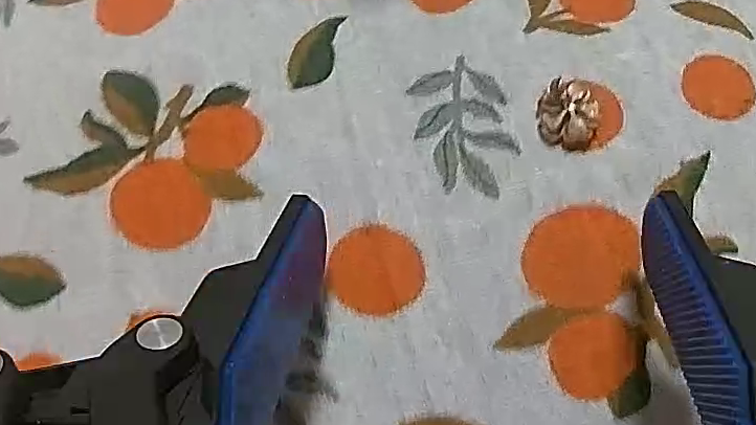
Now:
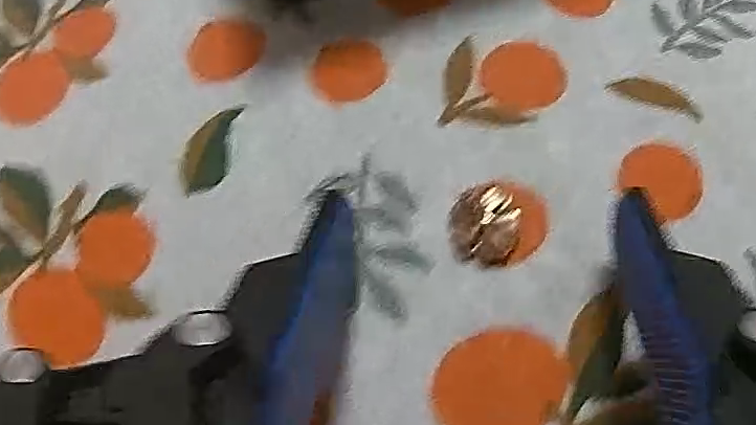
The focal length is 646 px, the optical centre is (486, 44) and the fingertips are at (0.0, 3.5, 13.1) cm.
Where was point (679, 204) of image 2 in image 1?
[734, 107]
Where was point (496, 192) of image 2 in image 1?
[576, 87]
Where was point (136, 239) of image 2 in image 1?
[244, 129]
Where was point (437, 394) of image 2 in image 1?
[526, 262]
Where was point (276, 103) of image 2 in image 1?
[376, 13]
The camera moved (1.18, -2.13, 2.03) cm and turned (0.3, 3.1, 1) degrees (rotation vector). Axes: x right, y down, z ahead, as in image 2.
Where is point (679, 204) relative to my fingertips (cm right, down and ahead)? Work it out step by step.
In image 1: (734, 107)
Lens distortion: small
Without the rotation = (734, 107) rotated by (-0.3, -3.1, -1) degrees = (696, 105)
Disparity in y = 105 − 204 = -99 px
Pixels from centre = 105 − 44 = 61 px
Depth = (focal length × move down − pixels from centre × move ahead) ÷ disparity = (646 × (-2.13) − 61 × 2.03) ÷ (-99) = (-1375.98 − 123.83) ÷ (-99) = -1499.81 ÷ (-99) = 15.1 cm
Right of the camera ≈ 4.8 cm
Down from the camera ≈ 4.0 cm
From the fingertips = (right, down, depth) − fingertips = (4.8, 4.0, 15.1) − (0.0, 3.5, 13.1) = (4.8, 0.5, 2.0) cm
Between the fingers? no
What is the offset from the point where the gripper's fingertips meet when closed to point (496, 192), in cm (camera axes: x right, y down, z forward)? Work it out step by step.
In image 1: (576, 87)
Lens distortion: small
Without the rotation = (576, 87) rotated by (-0.3, -3.1, -1) degrees = (541, 89)
Disparity in y = 89 − 192 = -103 px
Pixels from centre = 89 − 44 = 45 px
Depth = (focal length × move down − pixels from centre × move ahead) ÷ disparity = (646 × (-2.13) − 45 × 2.03) ÷ (-103) = (-1375.98 − 91.35) ÷ (-103) = -1467.33 ÷ (-103) = 14.2 cm
Right of the camera = (x − centre x) × depth ÷ focal length = (496 − 486) × 14.2 ÷ 646 = 0.2 cm
Down from the camera = (y − centre y) × depth ÷ focal length = (192 − 44) × 14.2 ÷ 646 = 3.3 cm
From the fingertips = (right, down, depth) − fingertips = (0.2, 3.3, 14.2) − (0.0, 3.5, 13.1) = (0.2, -0.2, 1.1) cm
Between the fingers? maybe
